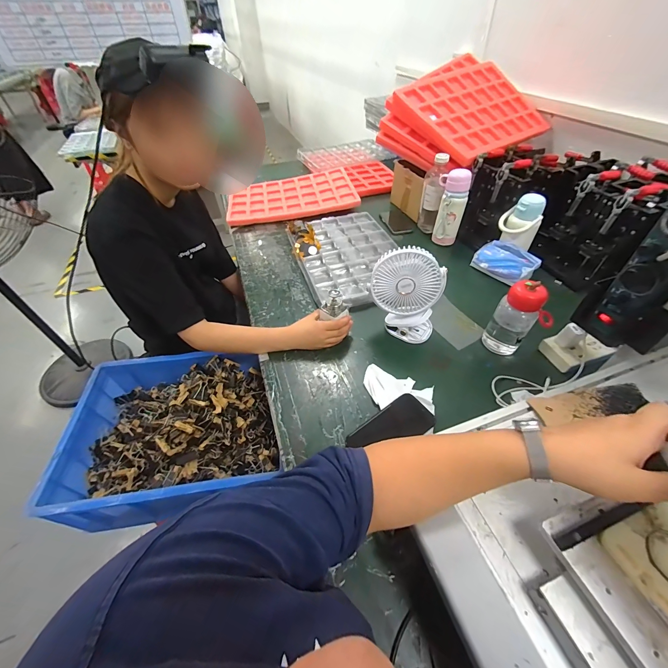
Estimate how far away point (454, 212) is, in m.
0.897
